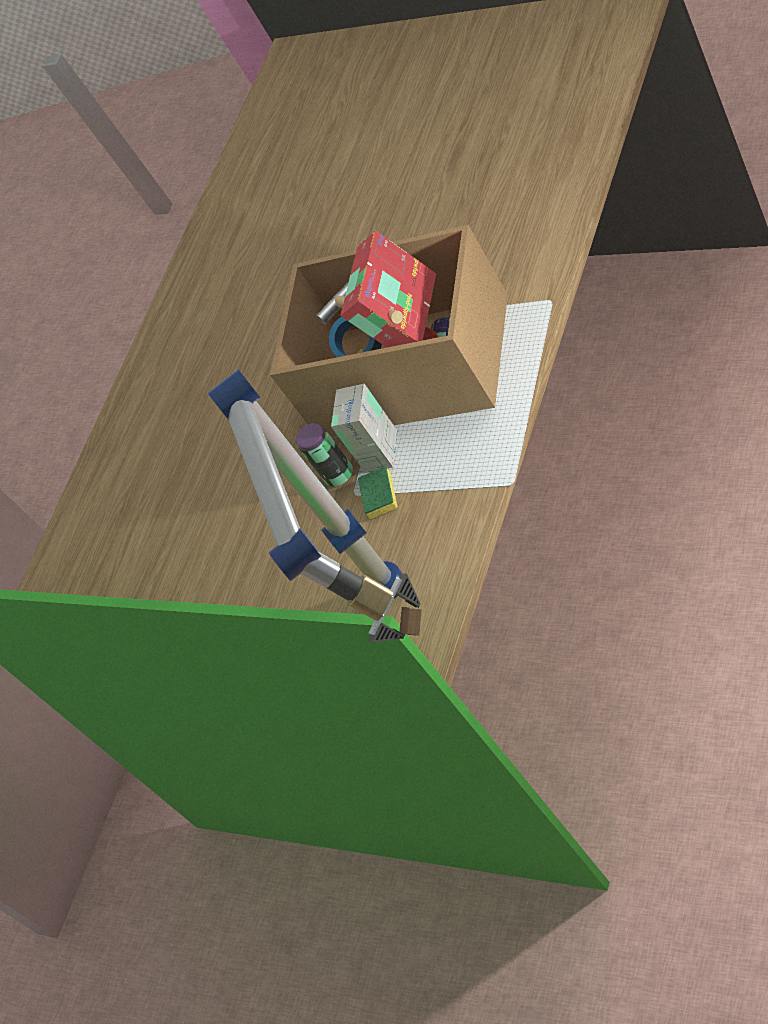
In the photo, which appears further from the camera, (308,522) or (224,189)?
(224,189)

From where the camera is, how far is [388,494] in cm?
332.7

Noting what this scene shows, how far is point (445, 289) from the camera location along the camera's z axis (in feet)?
11.579

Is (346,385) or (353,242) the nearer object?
(346,385)

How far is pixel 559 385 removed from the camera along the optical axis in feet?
15.084

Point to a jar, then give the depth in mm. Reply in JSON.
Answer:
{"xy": [324, 454], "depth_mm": 3356}

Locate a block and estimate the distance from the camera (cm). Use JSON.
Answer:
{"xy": [410, 621], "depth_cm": 271.1}

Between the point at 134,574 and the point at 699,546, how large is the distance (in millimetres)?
1414

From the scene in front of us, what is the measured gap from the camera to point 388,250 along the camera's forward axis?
334.4cm

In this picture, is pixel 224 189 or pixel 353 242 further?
pixel 224 189

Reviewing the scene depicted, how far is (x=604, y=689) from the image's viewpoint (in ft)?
13.101

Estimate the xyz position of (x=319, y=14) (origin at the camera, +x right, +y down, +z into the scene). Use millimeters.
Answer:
(-166, -1281, 4329)

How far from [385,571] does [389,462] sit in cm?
29.6

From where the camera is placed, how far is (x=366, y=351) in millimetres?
3422

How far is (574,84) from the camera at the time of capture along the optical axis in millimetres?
3831

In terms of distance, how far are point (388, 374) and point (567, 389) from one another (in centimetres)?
134.5

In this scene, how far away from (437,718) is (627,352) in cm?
173.0

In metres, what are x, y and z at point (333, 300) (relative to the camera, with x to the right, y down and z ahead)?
(-0.105, -0.439, 3.487)

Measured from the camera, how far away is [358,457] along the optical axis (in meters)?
3.381
